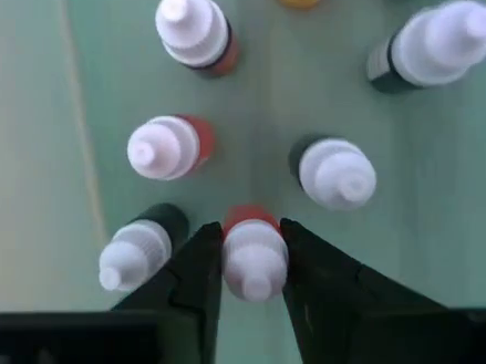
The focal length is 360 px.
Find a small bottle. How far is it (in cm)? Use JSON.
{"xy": [443, 42], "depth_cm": 7.6}
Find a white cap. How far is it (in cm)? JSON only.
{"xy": [337, 172], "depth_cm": 8.0}
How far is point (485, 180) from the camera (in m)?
0.114
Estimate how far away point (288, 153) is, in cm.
12.2
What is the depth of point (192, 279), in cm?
6.8
